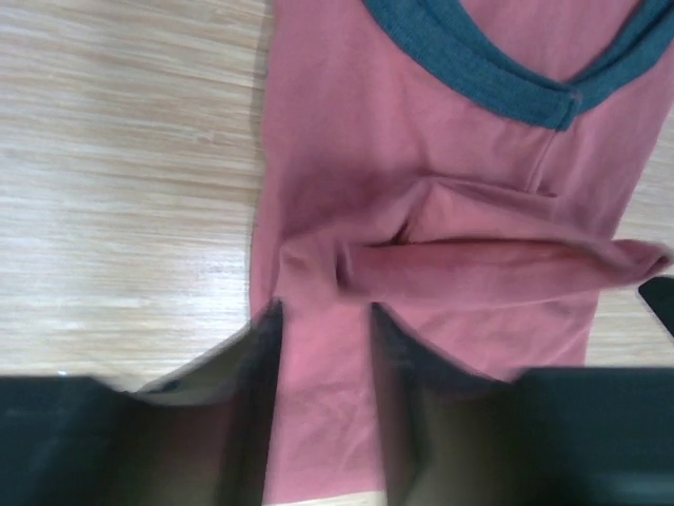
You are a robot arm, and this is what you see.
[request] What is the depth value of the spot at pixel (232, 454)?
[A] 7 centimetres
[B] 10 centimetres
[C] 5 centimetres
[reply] A
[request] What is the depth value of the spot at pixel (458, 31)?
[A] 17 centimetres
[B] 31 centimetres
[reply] A
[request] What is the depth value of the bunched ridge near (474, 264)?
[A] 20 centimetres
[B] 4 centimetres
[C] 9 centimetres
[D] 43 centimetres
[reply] A
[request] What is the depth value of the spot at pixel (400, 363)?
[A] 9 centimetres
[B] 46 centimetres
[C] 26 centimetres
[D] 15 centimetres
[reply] A
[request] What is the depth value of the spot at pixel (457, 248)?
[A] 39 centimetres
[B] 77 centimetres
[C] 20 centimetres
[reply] C
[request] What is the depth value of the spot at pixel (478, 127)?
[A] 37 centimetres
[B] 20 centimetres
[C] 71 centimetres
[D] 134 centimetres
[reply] B
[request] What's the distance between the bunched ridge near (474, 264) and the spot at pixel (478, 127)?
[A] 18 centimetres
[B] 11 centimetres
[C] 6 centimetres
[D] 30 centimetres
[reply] C
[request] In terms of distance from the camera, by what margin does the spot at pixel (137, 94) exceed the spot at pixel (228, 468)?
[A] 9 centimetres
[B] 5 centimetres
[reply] A
